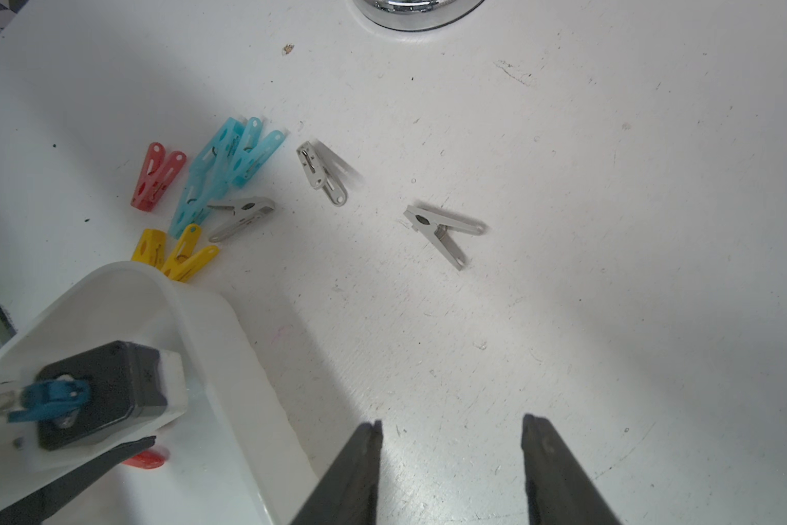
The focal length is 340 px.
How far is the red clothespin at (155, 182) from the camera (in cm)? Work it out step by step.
Physical span ≈ 4.6 cm
Edges: (145, 211), (165, 158)
Span in pixels = √((165 − 145)² + (211 − 158)²) = 57 px
Depth = focal length × physical span ÷ span in pixels = 340 × 4.6 ÷ 57 = 27.4 cm
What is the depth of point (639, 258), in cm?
22.8
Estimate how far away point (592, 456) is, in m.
0.208
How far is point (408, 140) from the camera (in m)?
0.272
